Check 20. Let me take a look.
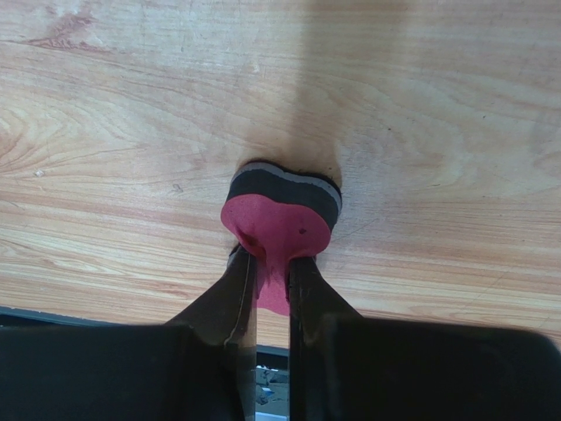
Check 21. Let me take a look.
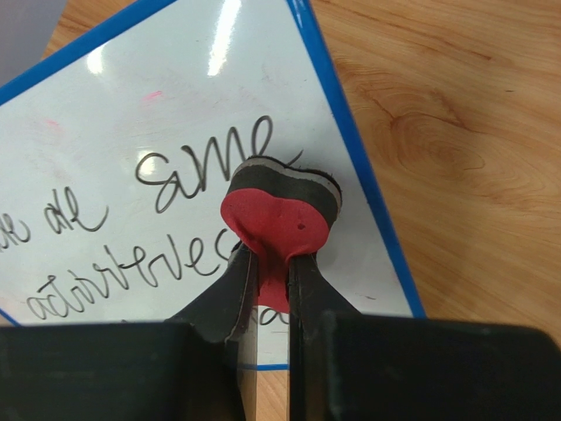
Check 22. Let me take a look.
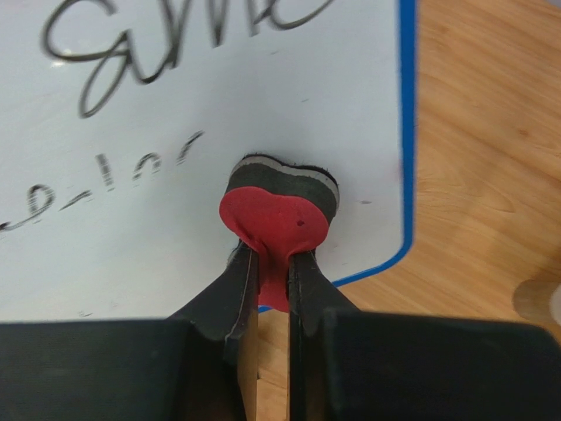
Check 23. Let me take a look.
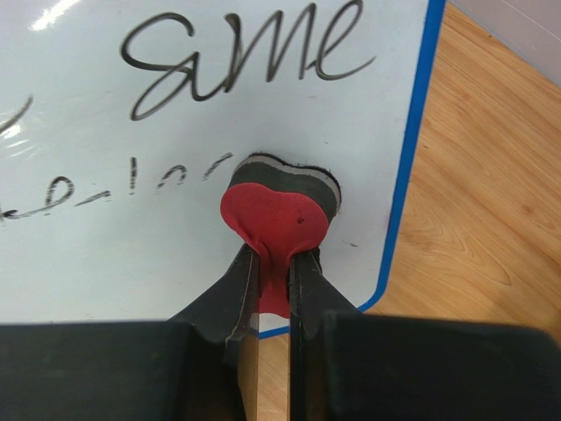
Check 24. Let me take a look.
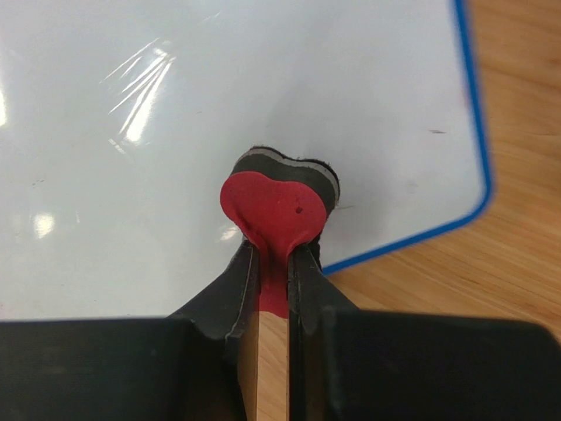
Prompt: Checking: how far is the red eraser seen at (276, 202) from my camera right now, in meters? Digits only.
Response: 0.122

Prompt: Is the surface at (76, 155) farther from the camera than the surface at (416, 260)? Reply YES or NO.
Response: NO

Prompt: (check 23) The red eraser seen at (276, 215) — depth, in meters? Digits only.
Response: 0.123

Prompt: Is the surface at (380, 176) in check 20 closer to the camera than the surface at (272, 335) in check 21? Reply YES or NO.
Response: YES

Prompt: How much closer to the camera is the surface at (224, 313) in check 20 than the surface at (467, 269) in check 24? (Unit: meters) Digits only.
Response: 0.156

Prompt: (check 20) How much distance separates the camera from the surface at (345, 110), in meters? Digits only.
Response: 0.108

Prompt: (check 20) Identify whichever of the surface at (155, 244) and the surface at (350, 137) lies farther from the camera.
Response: surface at (155, 244)

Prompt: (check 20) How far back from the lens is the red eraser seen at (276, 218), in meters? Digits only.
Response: 0.123

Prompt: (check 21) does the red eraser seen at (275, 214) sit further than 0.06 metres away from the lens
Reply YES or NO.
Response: YES

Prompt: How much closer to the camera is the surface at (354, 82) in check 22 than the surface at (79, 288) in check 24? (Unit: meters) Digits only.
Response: 0.096

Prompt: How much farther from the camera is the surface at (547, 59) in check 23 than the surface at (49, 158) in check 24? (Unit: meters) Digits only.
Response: 0.088

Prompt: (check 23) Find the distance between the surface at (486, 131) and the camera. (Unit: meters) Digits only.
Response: 0.271

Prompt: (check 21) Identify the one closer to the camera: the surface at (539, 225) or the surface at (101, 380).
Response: surface at (101, 380)

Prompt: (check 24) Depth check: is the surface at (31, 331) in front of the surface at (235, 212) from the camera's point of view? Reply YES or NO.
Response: YES

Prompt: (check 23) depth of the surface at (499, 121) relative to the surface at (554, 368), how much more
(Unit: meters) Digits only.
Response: 0.242

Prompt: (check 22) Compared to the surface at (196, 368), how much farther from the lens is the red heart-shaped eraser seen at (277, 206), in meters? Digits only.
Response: 0.075

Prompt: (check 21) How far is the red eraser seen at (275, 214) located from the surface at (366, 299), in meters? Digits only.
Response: 0.081

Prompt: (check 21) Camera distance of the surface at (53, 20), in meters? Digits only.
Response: 0.461

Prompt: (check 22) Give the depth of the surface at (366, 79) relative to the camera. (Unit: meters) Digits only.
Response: 0.117

